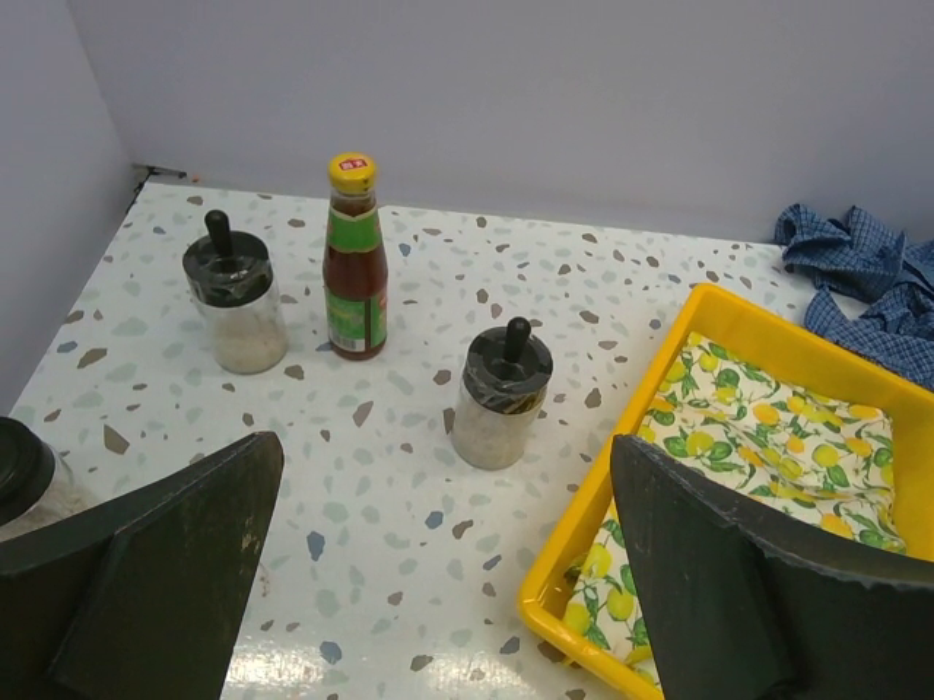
In three-dimensional space, how far apart are the black-lidded jar at pixel (507, 365) and the sauce bottle at pixel (355, 255)?
A. 27 cm B. 7 cm C. 51 cm D. 14 cm

D

How wide is the sauce bottle at pixel (355, 255), for grasping purposes?
A. 3 cm B. 5 cm

B

depth of the black-lidded jar at pixel (507, 365)
A. 39 cm B. 21 cm

A

Jaw opening for the black-lidded jar at pixel (507, 365)?
A. 8 cm B. 4 cm C. 6 cm

C

